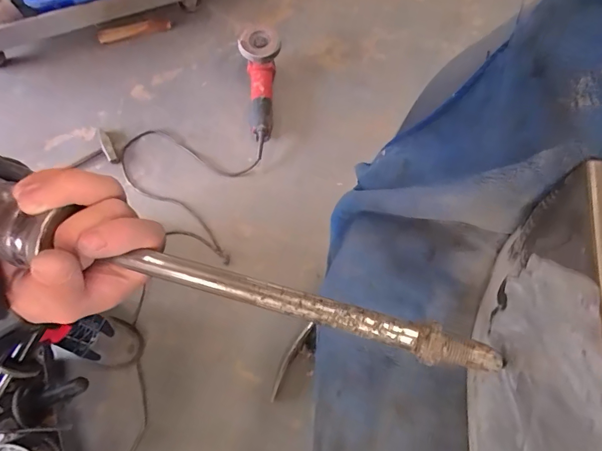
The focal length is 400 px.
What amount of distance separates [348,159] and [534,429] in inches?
34.29

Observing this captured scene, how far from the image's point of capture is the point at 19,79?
111.8cm

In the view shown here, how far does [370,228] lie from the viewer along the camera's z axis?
0.319 m

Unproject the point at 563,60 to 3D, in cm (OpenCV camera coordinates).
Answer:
(12.3, -7.7, 18.6)

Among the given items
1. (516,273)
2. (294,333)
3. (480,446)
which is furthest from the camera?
(294,333)

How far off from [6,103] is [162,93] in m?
0.430

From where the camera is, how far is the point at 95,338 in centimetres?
83.3

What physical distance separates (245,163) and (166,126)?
254 mm

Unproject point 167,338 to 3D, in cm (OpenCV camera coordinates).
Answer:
(-30.1, 25.7, 90.0)

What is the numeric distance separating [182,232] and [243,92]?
0.410 m

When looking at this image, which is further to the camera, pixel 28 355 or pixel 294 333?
pixel 294 333

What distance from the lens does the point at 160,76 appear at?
113.5 cm

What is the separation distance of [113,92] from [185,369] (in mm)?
789

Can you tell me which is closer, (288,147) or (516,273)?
(516,273)

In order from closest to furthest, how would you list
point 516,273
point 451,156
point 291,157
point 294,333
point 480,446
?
point 516,273, point 480,446, point 451,156, point 294,333, point 291,157

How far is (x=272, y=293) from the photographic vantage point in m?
0.214

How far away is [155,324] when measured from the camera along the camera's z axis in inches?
35.52

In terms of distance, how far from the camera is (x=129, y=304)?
0.879m

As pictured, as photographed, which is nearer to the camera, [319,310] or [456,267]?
[319,310]

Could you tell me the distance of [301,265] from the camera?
0.954 metres

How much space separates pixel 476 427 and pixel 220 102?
39.72 inches

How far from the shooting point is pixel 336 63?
44.13 inches

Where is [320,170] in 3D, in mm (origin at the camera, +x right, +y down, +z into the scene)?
(49, -140, 1011)
